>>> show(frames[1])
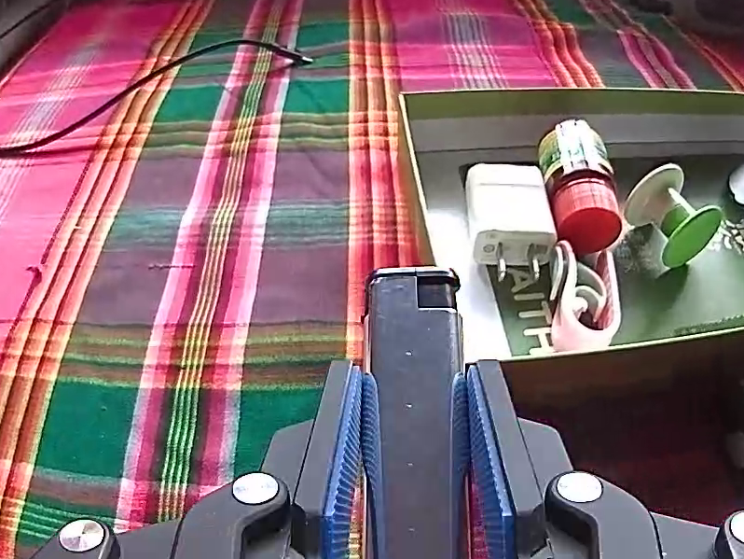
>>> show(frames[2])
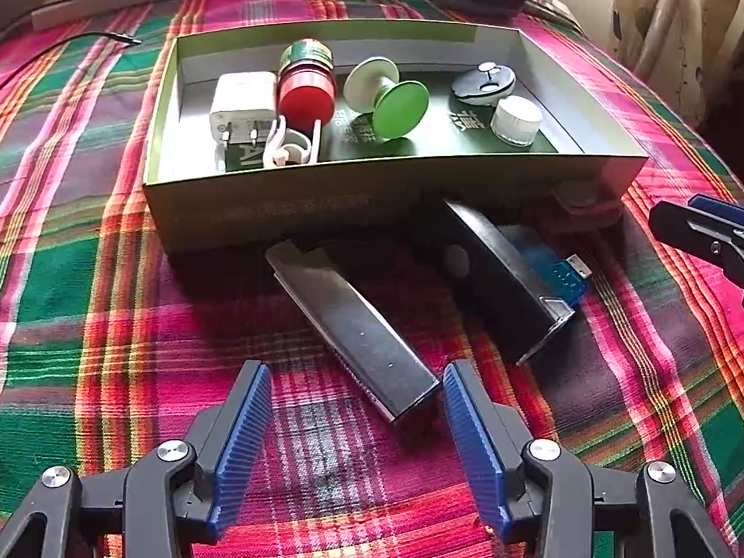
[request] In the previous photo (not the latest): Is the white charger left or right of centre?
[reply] right
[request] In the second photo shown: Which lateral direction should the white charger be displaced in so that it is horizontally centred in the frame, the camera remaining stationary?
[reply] right
